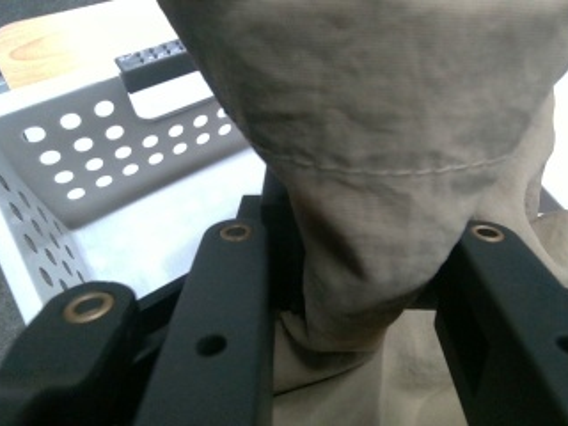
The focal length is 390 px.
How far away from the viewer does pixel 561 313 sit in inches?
2.27

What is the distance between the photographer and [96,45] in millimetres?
307

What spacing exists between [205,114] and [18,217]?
103mm

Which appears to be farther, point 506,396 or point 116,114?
point 116,114

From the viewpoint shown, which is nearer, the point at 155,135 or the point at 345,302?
the point at 345,302

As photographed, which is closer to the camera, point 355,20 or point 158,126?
point 355,20

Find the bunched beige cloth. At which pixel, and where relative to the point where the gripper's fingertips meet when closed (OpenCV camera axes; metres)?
(400, 149), offset (0.004, -0.005, -0.051)

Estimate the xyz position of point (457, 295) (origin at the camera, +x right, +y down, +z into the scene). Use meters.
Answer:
(0.036, 0.017, 0.078)

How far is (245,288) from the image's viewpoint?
6.6 cm

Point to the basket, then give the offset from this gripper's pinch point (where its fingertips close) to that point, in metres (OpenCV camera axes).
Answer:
[47, 169], offset (-0.122, -0.016, 0.079)

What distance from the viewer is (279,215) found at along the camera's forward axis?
0.09 meters

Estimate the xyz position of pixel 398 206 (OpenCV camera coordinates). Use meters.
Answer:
(0.019, -0.001, 0.063)

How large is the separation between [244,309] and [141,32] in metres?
0.32

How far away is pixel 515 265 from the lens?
6.9 centimetres

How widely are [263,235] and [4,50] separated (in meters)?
0.32

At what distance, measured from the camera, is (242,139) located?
0.842 feet

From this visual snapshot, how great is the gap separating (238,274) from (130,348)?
0.02m

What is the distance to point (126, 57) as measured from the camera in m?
0.18

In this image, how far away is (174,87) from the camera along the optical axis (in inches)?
11.04
